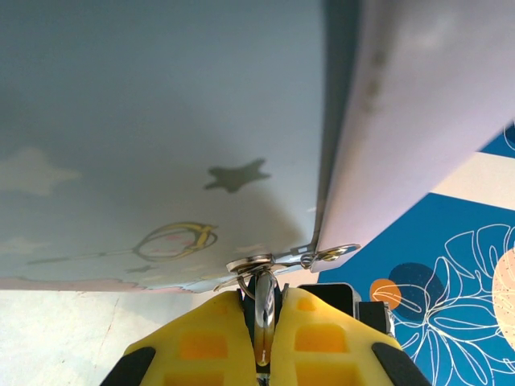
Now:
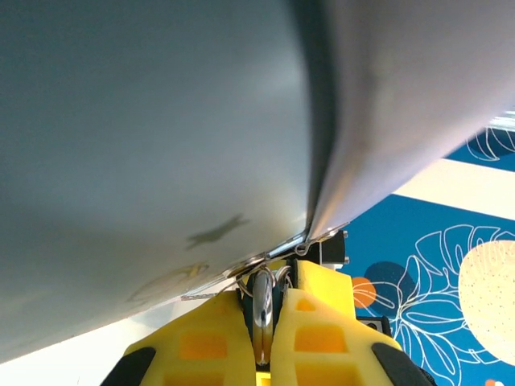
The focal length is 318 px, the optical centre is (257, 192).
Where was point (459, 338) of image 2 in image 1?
[492, 347]
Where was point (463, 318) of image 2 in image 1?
[497, 324]
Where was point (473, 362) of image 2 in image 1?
[508, 372]
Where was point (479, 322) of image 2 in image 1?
[514, 329]
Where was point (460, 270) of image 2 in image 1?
[494, 273]
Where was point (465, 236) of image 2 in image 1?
[500, 236]
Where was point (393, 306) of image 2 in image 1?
[419, 310]
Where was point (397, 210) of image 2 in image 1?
[425, 208]
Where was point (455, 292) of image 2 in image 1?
[489, 297]
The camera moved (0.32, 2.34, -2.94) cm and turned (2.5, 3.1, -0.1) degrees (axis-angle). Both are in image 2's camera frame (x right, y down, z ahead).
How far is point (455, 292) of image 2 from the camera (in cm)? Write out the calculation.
Match in image 1: (489, 297)
Lens distortion: small
Corrected for the turn = (489, 297) rotated by (-2.5, -3.1, 0.1) degrees = (467, 309)
Disparity in y = 309 - 292 = 17 px
Pixels from centre = 309 - 192 = 117 px
Depth = (focal length * move down - pixels from centre * move ahead) / disparity = (318 * 2.34 - 117 * (-2.94)) / 17 = (744.12 - (-343.98)) / 17 = 1088.1 / 17 = 64.0 cm
